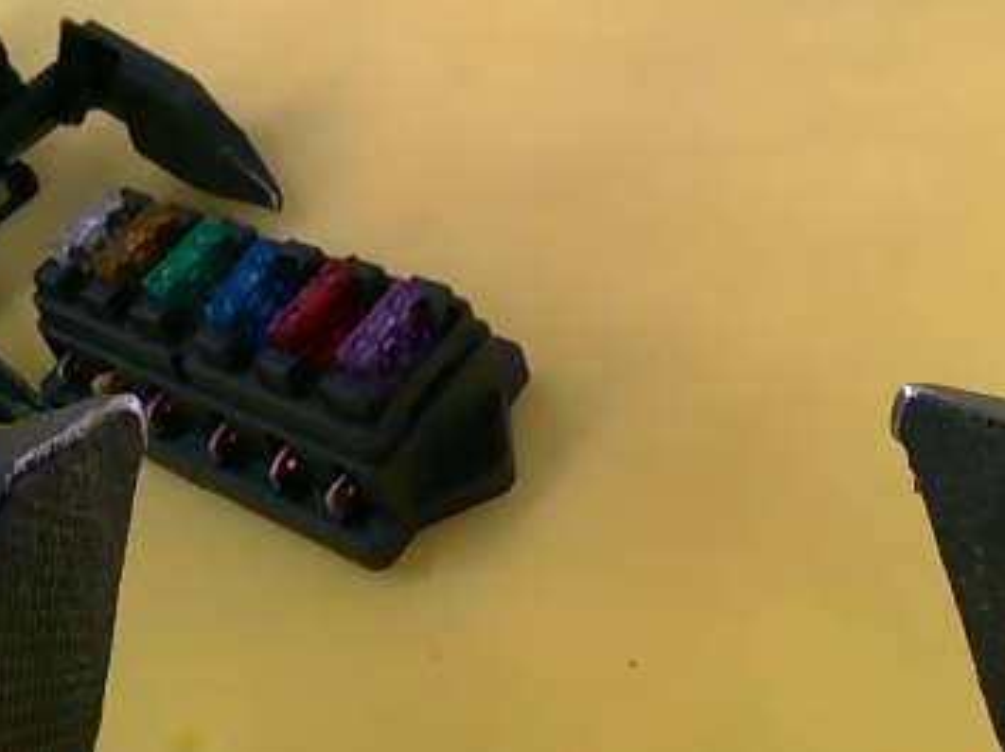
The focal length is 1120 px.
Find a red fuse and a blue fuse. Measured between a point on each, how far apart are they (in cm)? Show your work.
Red fuse: pixel (327, 307), depth ≈ 19.1 cm
Blue fuse: pixel (271, 273), depth ≈ 19.9 cm
Gap in the image plane ≈ 1.2 cm
Depth gap = 19.9 - 19.1 = 0.8 cm
Total distance = √(gap in the image plane² + depth gap²) = √(1.2² + 0.8²) = 1.4 cm
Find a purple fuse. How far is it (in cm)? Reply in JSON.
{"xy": [393, 339], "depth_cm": 18.0}
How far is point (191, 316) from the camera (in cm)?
20.9
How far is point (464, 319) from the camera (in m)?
0.185
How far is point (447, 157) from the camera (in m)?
0.264
